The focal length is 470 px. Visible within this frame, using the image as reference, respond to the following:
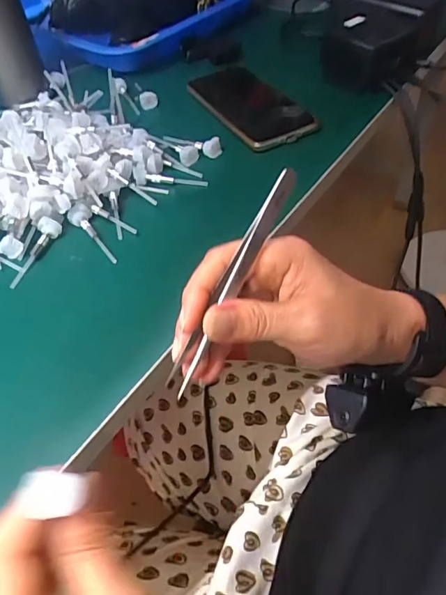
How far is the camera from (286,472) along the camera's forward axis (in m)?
0.454

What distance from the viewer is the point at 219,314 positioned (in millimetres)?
233

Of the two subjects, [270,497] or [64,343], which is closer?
[64,343]

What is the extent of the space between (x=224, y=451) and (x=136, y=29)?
565mm

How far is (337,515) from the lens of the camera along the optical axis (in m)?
0.366

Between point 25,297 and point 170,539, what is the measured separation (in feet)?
0.961

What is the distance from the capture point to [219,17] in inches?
23.83

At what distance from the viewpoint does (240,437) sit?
1.674 feet

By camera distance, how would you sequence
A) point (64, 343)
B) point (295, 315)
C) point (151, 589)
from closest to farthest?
point (295, 315)
point (64, 343)
point (151, 589)

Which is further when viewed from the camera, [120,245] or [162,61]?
[162,61]

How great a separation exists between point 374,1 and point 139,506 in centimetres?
92.8

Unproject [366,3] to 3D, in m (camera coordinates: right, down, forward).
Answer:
(0.154, -0.316, 0.506)

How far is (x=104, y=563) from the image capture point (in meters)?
0.189

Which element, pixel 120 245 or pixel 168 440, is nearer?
pixel 120 245

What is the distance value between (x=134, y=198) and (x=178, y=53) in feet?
0.861

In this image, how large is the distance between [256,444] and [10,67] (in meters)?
0.500

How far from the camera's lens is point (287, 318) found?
24.2 cm

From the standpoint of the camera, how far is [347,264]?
5.788ft

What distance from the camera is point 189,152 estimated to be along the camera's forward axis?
1.447 feet

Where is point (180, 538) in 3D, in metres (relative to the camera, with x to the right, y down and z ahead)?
(-0.044, 0.246, 0.480)

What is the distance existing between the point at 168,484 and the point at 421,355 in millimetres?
375

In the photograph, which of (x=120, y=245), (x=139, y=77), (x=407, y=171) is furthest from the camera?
(x=407, y=171)

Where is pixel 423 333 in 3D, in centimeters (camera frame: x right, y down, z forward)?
(12.3, 2.2, 29.0)
